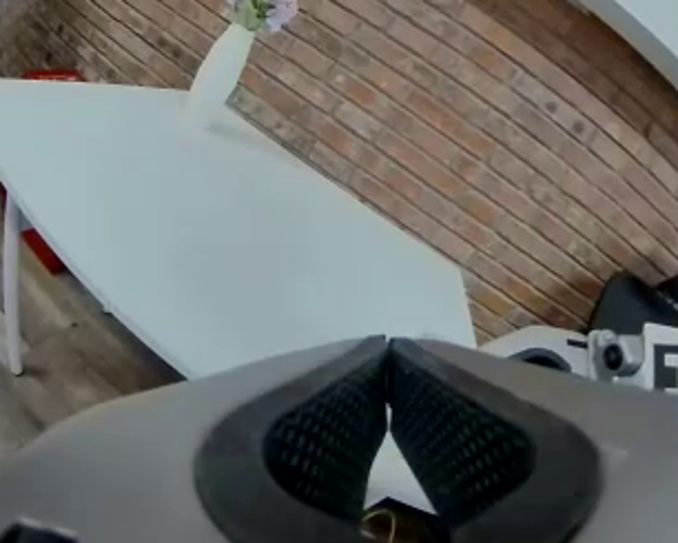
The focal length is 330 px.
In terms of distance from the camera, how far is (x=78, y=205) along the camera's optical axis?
1.037ft

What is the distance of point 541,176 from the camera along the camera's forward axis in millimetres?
677

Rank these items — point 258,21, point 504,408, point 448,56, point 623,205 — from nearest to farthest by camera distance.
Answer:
point 504,408
point 258,21
point 448,56
point 623,205

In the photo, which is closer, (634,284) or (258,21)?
(258,21)

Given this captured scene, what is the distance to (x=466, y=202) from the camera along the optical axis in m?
0.749

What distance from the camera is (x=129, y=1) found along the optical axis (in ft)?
2.382

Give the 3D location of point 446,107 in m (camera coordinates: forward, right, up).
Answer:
(0.661, 0.241, 0.364)

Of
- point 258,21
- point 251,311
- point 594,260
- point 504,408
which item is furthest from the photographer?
point 594,260

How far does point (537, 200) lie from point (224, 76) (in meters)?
0.747

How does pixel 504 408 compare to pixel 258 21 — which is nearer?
pixel 504 408

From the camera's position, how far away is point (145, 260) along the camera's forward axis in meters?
0.328

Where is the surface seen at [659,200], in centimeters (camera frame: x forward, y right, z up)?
(62.4, 82.1, 12.9)

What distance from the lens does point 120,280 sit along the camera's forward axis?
0.295 m

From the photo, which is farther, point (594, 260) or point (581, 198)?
point (594, 260)

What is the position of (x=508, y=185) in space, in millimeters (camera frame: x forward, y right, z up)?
(706, 400, 190)

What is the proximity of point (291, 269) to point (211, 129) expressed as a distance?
0.386m

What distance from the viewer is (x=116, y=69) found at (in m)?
0.832

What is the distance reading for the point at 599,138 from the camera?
0.600 metres

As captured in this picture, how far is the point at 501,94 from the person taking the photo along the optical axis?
24.25 inches

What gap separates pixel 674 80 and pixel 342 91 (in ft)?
2.617

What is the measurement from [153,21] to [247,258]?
85.6cm

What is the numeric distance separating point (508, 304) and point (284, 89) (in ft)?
2.650

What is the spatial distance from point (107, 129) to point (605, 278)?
1136mm
